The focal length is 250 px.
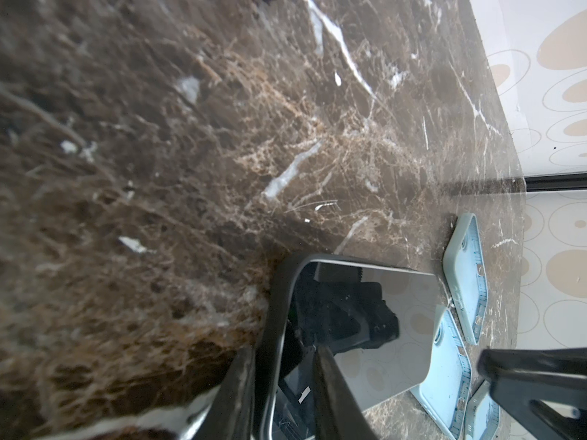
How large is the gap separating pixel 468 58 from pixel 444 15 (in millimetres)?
84

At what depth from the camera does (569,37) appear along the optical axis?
13.92 inches

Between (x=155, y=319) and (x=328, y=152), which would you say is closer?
(x=155, y=319)

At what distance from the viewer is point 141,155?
72 millimetres

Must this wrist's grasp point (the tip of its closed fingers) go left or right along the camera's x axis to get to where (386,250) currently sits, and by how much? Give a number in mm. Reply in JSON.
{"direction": "right", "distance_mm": 68}

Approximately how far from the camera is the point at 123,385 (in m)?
0.070

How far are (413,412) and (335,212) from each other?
0.619ft

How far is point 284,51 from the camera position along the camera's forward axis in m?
0.107

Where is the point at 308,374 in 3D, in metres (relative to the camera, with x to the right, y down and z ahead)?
(0.006, 0.063, 0.107)

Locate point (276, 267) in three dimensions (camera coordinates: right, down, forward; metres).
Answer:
(-0.008, 0.020, 0.108)

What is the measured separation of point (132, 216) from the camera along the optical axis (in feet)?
0.231

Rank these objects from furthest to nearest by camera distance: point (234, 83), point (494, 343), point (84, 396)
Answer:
point (494, 343), point (234, 83), point (84, 396)

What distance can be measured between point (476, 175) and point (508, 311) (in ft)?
1.163

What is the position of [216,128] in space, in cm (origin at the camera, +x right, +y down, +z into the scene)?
(-2.8, -3.1, 8.7)

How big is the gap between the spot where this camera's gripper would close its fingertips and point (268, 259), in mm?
37

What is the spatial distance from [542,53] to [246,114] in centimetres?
51.3

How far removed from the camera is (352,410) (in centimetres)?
6.5

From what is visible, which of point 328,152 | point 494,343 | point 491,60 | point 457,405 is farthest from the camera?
point 494,343

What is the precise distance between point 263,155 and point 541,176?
87.5 cm

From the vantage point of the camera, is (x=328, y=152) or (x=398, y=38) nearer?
(x=328, y=152)

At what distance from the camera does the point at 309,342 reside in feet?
0.352

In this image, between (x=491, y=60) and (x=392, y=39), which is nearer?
(x=392, y=39)

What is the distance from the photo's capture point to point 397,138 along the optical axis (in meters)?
0.180

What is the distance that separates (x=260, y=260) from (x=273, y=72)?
7.4 centimetres

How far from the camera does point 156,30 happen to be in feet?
0.240

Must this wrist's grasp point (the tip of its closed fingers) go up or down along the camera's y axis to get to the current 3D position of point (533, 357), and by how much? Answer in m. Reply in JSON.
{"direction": "down", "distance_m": 0.026}

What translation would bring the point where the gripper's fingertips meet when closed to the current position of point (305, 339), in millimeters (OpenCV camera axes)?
(10, -3, 11)
